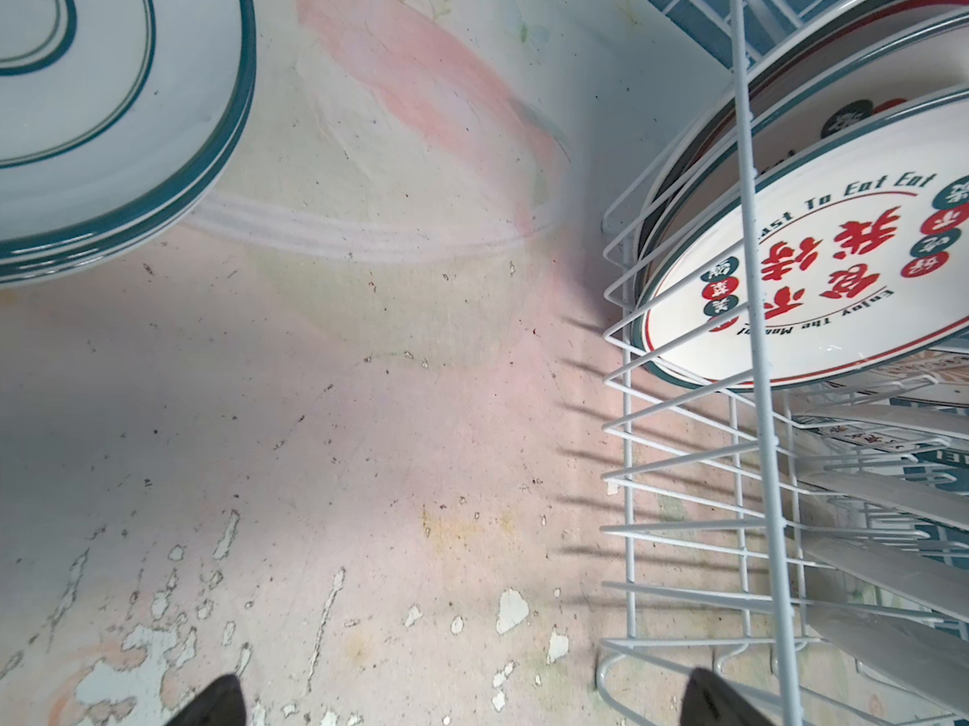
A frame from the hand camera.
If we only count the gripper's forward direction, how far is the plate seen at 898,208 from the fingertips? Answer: 16.6 cm.
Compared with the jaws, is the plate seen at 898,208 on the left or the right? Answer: Right.
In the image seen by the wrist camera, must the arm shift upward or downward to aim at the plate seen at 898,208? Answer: Up.
